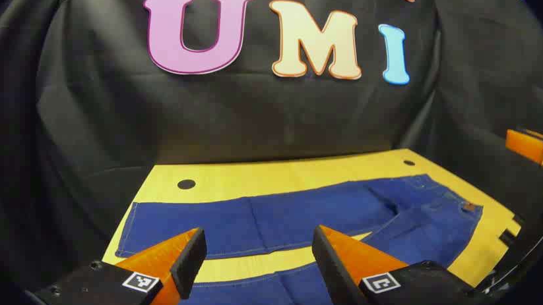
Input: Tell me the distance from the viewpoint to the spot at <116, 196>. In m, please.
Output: 0.566 metres
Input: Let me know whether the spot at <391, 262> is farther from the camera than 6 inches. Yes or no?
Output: no
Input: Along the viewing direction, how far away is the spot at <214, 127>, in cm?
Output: 61.0 centimetres
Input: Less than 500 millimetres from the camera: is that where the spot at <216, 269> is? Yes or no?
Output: yes
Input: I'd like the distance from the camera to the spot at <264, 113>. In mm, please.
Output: 626 millimetres
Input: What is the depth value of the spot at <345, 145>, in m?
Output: 0.759 metres
